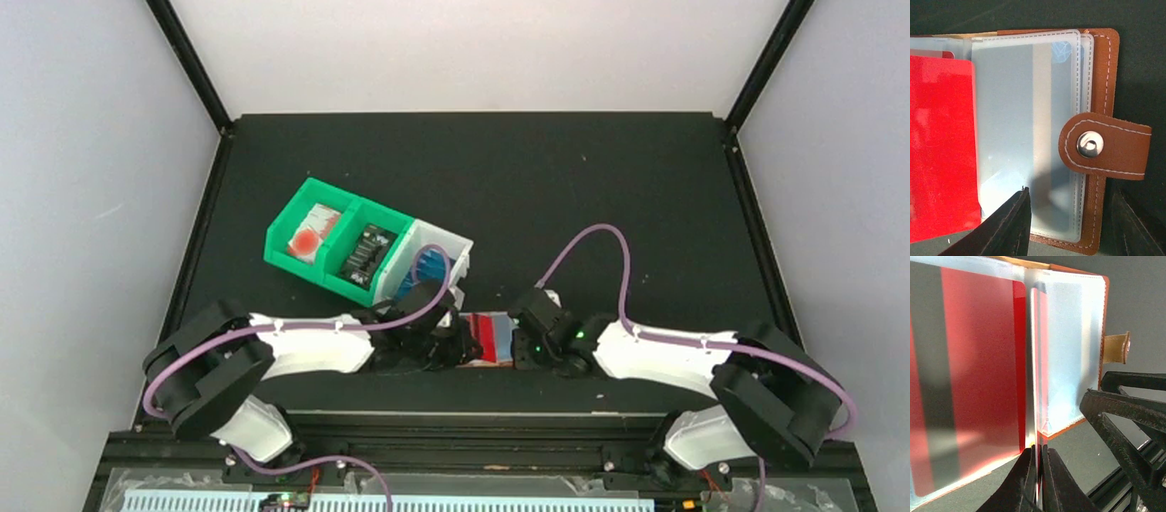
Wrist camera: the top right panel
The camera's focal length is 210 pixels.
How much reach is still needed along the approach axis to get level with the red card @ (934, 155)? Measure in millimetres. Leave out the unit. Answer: 8
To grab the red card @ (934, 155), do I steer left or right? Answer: left
